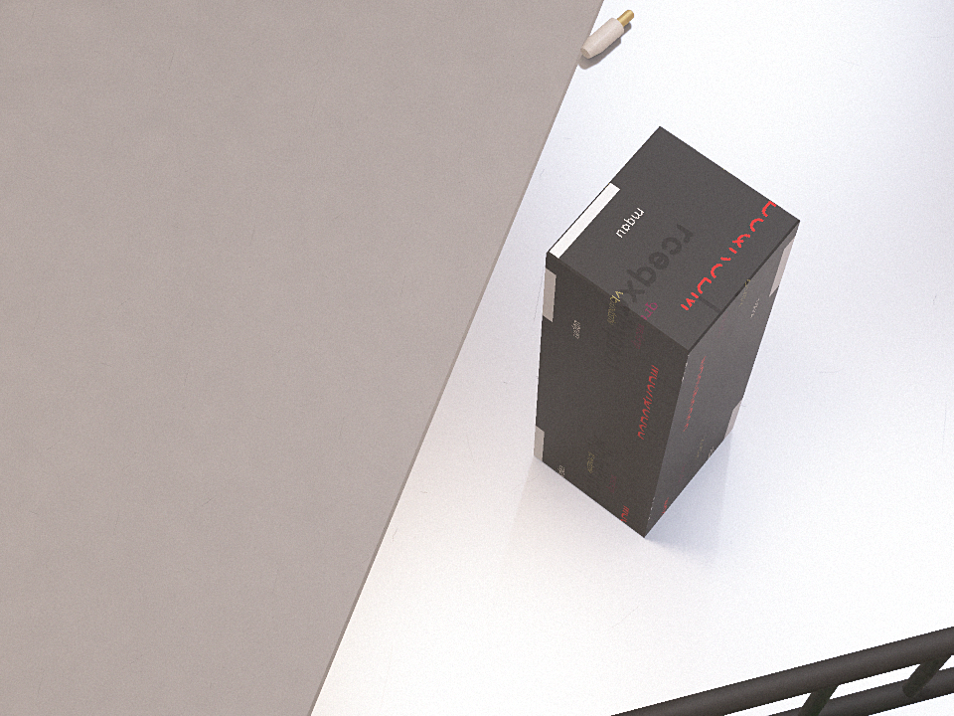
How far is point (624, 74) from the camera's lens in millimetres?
929

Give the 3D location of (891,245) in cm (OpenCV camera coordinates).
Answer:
(20.0, -5.4, 88.9)

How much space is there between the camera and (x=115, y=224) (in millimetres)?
1809

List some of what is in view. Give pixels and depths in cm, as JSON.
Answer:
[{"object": "box", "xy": [654, 326], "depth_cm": 64.8}]

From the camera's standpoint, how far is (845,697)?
78.7cm

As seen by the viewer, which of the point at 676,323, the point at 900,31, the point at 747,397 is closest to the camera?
the point at 676,323

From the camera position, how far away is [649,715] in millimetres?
701

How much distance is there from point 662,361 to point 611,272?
38 millimetres

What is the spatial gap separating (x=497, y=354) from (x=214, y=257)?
970 millimetres

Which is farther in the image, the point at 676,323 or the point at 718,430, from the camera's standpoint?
the point at 718,430

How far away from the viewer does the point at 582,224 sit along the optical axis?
66.5cm

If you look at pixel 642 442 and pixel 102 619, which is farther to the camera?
pixel 102 619

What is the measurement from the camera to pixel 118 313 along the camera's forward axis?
1.769 metres

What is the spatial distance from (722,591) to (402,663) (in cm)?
14.5

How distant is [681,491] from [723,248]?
20.2 centimetres

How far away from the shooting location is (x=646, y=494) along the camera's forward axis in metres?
0.782

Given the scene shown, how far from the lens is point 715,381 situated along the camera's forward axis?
72.6 centimetres

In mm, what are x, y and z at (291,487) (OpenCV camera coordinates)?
(-171, 119, 1696)
